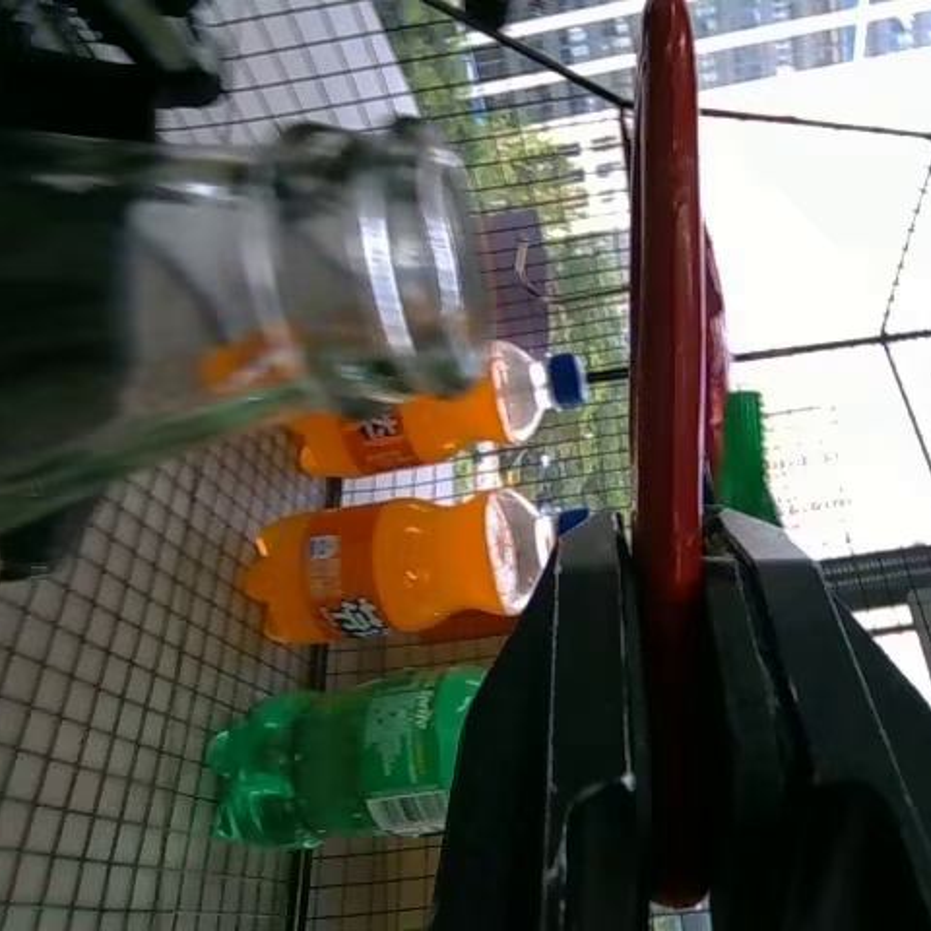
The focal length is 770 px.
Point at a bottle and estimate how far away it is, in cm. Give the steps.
Location: (315, 767)
Edge pixels: (342, 692), (357, 835)
Size in pixels = sqrt((357 - 342)^2 + (835 - 692)^2) = 144 px
Physical size: about 5.4 cm
Depth = focal length * physical size / size in pixels = 770 * 5.4 / 144 = 28.9 cm
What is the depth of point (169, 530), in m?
0.306
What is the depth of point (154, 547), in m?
0.295
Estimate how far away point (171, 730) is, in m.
0.286
